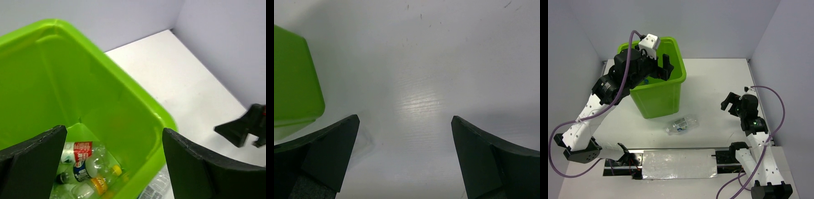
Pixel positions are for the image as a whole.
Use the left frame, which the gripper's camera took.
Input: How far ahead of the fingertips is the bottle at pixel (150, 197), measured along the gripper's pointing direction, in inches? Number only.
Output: 1.6
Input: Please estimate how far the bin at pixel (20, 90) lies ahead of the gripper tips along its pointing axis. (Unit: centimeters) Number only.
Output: 16.5
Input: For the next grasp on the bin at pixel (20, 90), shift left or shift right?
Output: left
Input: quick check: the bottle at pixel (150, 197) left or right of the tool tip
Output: right
